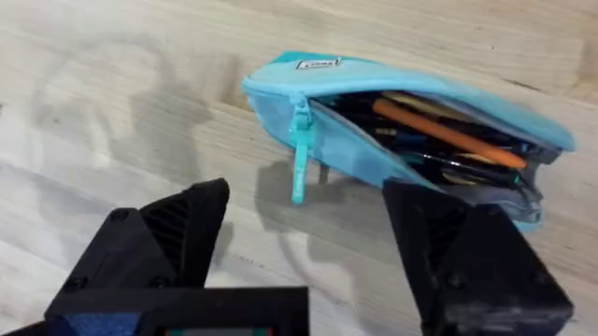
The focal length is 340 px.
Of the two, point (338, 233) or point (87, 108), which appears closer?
point (338, 233)

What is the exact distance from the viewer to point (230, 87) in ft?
1.07

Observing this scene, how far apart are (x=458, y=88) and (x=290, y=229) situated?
0.19m

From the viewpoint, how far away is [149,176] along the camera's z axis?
0.35 m

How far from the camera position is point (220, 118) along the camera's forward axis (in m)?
0.33

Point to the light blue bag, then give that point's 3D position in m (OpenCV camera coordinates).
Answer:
(328, 71), at (0.018, -0.065, 0.242)

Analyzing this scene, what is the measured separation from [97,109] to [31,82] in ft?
0.29

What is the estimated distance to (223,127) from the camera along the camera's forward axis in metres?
0.33

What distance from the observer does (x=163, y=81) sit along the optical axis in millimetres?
340

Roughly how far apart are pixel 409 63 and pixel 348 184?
0.12 m

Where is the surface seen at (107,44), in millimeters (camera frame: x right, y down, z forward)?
(-200, -122, 350)

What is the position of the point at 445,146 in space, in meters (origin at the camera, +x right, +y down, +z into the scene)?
(0.107, -0.013, 0.258)

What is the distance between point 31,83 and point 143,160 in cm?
15.7

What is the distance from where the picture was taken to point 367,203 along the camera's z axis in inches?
12.14

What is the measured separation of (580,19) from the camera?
26.8 centimetres

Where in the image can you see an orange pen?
(448,131)

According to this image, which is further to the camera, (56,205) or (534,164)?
(56,205)

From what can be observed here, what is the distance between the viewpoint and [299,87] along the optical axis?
215 millimetres

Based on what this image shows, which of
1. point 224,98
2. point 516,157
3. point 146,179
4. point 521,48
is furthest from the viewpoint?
point 146,179
